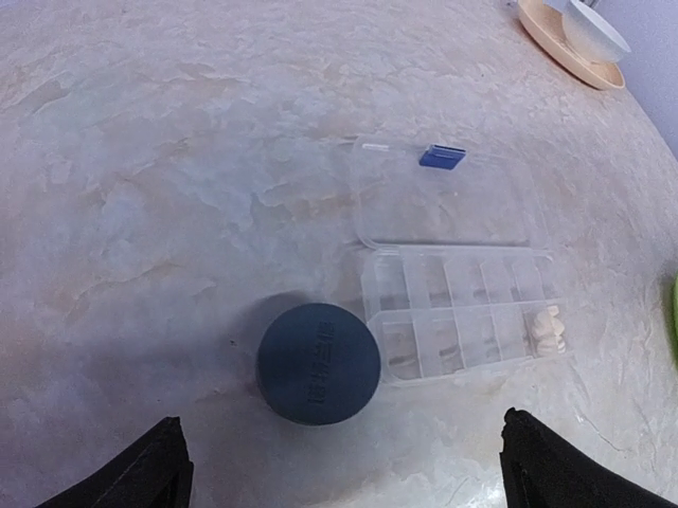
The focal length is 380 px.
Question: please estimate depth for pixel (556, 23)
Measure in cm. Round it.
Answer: The camera is separated from pixel (556, 23) by 44 centimeters.

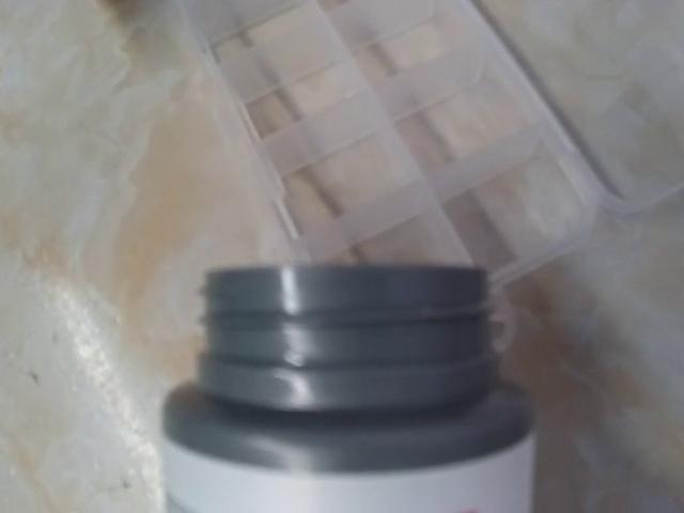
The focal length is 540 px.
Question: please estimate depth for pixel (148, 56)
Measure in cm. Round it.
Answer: The camera is separated from pixel (148, 56) by 16 centimeters.

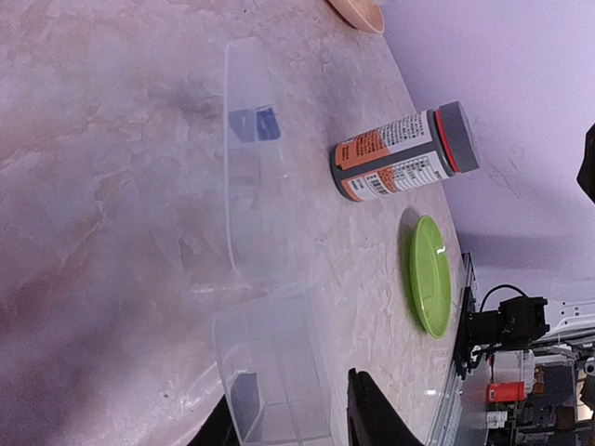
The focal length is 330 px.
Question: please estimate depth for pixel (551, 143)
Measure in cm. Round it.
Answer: The camera is separated from pixel (551, 143) by 50 centimeters.

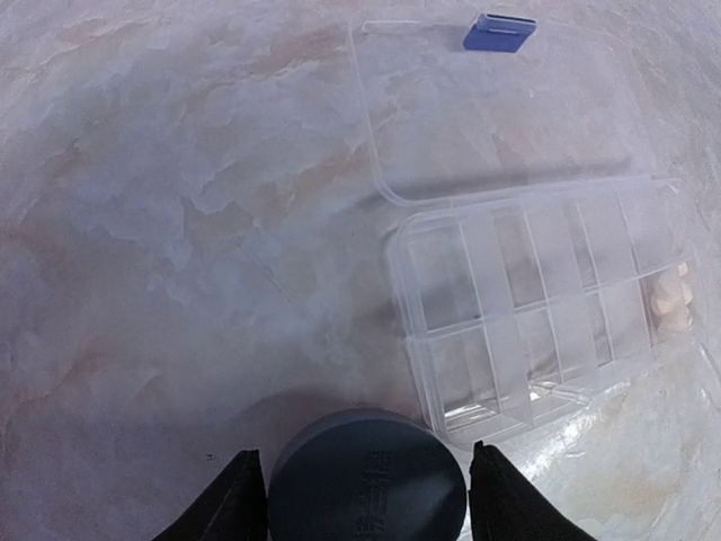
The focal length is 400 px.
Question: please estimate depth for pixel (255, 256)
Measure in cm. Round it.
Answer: The camera is separated from pixel (255, 256) by 12 centimeters.

